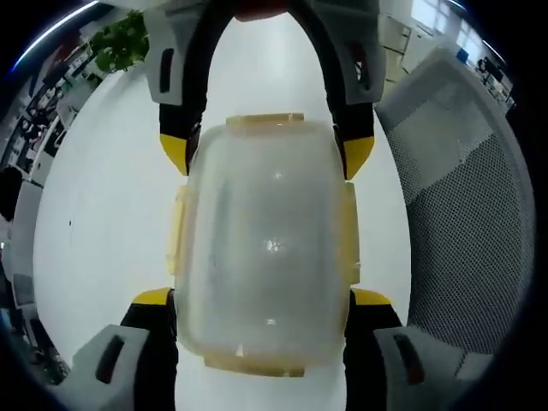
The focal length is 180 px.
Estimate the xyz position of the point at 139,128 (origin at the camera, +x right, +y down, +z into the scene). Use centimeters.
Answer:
(-25.6, -15.5, 26.4)

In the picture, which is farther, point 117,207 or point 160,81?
point 117,207

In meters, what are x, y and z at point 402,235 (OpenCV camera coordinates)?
(0.146, 0.031, 0.160)

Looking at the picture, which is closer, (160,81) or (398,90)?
(160,81)

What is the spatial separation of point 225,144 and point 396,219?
0.629 ft

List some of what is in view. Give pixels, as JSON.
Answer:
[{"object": "white table", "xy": [111, 223]}, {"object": "grey mesh office chair", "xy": [462, 223]}, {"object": "clear plastic food container", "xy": [265, 249]}, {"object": "green plant", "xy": [120, 43]}]

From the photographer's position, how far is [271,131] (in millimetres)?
144

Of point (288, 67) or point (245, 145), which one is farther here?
point (288, 67)

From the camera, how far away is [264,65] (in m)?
0.281

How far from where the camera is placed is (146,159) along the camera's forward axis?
231 millimetres

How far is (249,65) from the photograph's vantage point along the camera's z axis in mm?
286

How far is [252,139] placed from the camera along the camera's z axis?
0.473 feet

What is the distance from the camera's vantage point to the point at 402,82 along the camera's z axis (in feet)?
0.532

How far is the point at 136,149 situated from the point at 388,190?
1.272 feet

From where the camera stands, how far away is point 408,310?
132 millimetres

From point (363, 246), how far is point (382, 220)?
3.7 cm

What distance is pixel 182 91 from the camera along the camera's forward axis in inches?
2.76

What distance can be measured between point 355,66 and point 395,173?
6.93 inches
